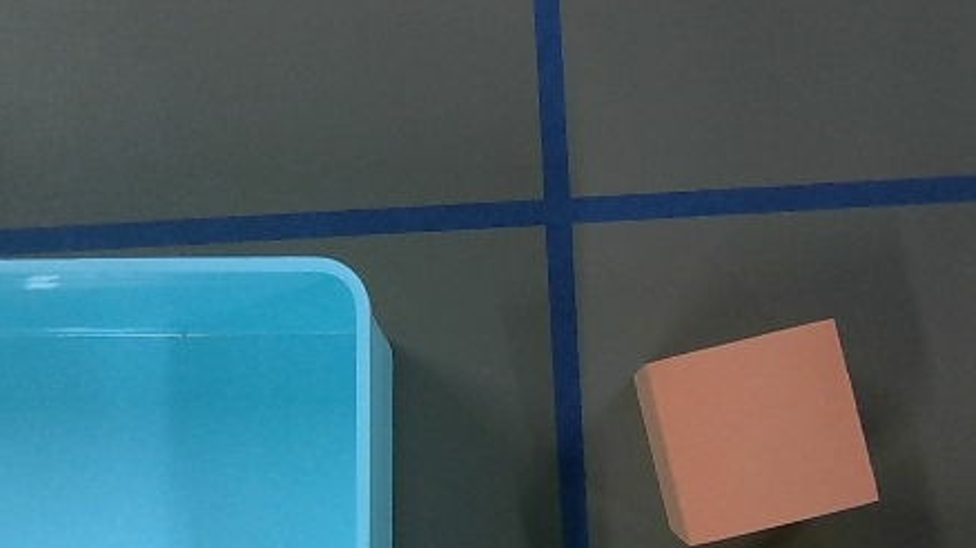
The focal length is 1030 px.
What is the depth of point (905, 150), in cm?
39.4
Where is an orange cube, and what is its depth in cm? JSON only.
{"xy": [749, 419], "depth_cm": 33.3}
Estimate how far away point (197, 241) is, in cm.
39.9
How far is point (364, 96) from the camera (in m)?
0.40
